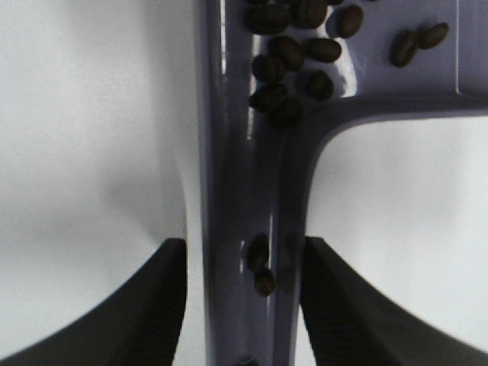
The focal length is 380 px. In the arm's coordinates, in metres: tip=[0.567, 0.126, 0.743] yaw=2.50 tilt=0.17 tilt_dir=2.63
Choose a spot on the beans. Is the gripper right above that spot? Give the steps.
Beans: pixel (293, 54)
Going straight down, the gripper lands at: (235, 244)
Error right in the image: about 0.017 m
Error up in the image: about 0.064 m
Image right, in the arm's axes = (cos(yaw), sin(yaw)) = (cos(2.50), sin(2.50)) = (-0.801, 0.598)
Image up, in the arm's axes = (-sin(yaw), cos(yaw)) = (-0.598, -0.801)
Move = error right * image right + error up * image up = 0.017 * (-0.801, 0.598) + 0.064 * (-0.598, -0.801) = (-0.052, -0.041) m
Goal = tip + move = (0.567, 0.126) + (-0.052, -0.041) = (0.515, 0.085) m
Length of the move = sqrt((-0.052)^2 + (-0.041)^2) = 0.066 m
Lined up (within 0.02 m)? 0.066 >= 0.02, so no
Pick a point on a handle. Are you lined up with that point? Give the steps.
Handle: pixel (244, 191)
Going straight down, the gripper lands at: (235, 244)
Error right in the image: about 0.003 m
Error up in the image: about 0.020 m
Image right, in the arm's axes = (cos(yaw), sin(yaw)) = (cos(2.50), sin(2.50)) = (-0.801, 0.598)
Image up, in the arm's axes = (-sin(yaw), cos(yaw)) = (-0.598, -0.801)
Move = error right * image right + error up * image up = 0.003 * (-0.801, 0.598) + 0.020 * (-0.598, -0.801) = (-0.014, -0.014) m
Goal = tip + move = (0.567, 0.126) + (-0.014, -0.014) = (0.553, 0.112) m
Length of the move = sqrt((-0.014)^2 + (-0.014)^2) = 0.01980 m
Lined up (within 0.02 m)? 0.01980 < 0.02, so yes
